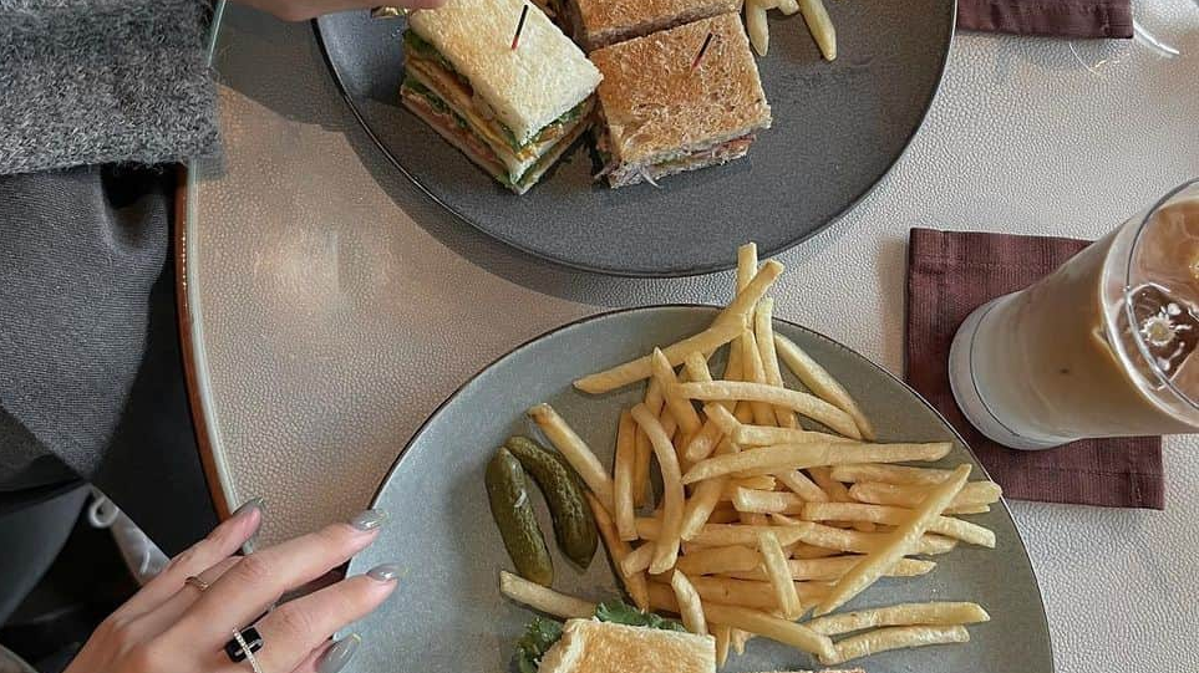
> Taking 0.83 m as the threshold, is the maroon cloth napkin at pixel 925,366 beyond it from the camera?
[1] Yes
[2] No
2
